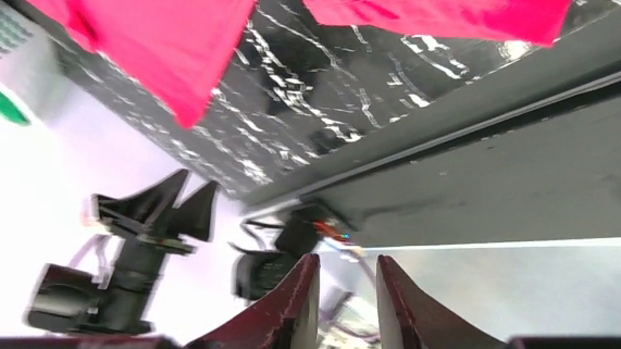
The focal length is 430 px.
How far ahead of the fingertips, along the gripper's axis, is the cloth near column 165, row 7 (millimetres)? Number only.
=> 294
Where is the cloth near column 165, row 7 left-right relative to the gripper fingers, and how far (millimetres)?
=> left by 162
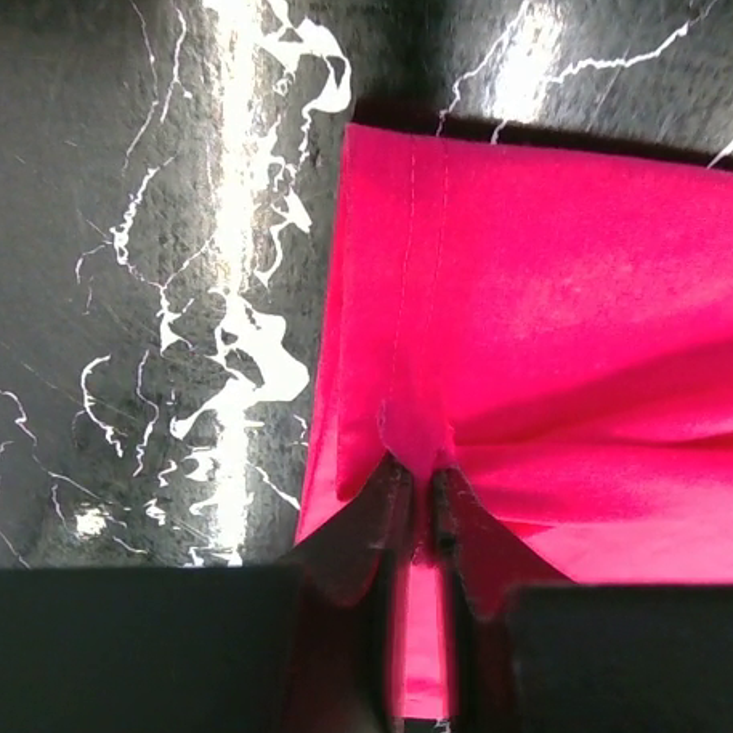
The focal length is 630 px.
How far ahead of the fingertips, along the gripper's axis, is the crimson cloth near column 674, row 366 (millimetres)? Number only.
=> 32
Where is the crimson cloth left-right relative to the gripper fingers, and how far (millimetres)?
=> right by 67
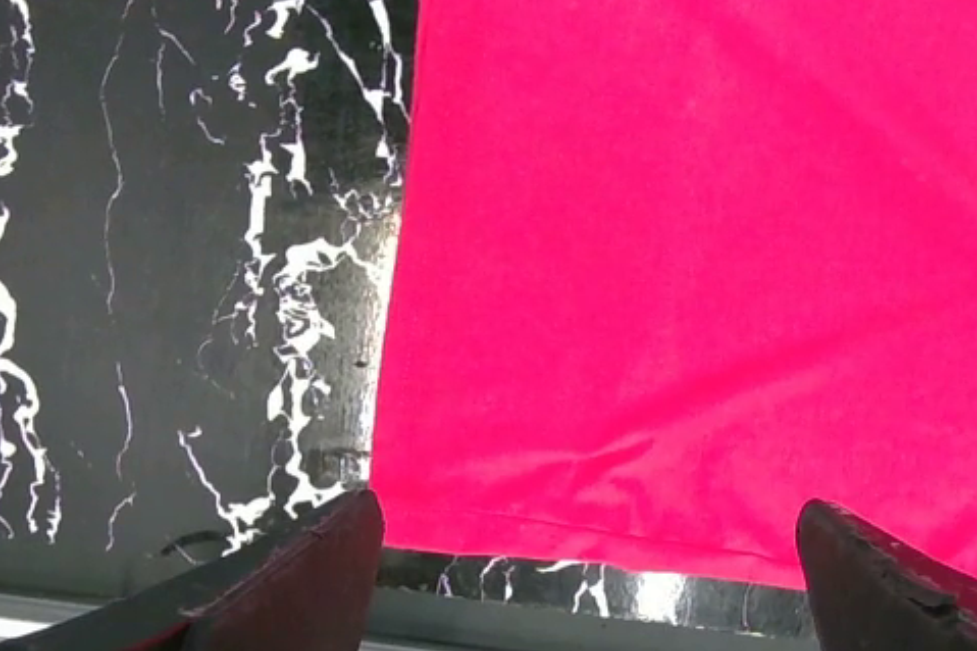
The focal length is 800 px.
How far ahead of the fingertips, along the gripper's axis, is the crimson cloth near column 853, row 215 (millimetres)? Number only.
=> 208
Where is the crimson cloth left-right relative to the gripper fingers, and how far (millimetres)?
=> right by 110
